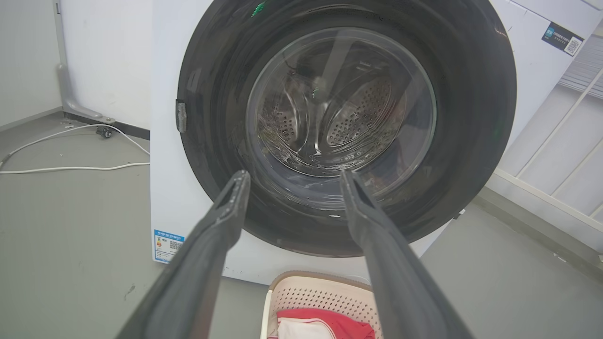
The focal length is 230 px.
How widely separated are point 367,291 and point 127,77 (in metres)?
1.131

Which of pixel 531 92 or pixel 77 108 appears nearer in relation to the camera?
pixel 531 92

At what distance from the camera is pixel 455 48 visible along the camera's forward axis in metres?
0.292

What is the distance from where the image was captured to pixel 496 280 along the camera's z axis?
915mm

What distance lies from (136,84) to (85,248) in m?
0.652

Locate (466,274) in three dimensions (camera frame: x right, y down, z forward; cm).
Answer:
(65.8, 44.8, 90.2)

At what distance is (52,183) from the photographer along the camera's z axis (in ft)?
2.339

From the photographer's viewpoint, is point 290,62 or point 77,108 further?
point 77,108

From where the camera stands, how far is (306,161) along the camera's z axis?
1.539 ft

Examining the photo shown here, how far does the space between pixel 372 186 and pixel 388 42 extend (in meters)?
0.248

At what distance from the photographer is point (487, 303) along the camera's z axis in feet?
2.621

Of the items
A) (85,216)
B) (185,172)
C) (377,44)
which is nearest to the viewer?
(377,44)

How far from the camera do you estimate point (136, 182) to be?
824 mm

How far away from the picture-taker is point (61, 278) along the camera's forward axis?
1.647 feet

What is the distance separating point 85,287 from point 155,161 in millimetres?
368

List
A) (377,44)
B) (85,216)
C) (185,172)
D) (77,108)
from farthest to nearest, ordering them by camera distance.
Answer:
(77,108), (85,216), (185,172), (377,44)

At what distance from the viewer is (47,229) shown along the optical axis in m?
0.588

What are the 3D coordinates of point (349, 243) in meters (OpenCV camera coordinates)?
(0.094, 0.157, 0.449)

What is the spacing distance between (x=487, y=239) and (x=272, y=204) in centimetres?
127.0

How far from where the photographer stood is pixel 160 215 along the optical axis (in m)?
0.497

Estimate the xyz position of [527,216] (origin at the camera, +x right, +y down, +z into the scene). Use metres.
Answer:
(1.458, 0.350, 1.435)

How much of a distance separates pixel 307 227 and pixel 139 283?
0.448 metres

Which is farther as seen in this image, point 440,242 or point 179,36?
point 440,242
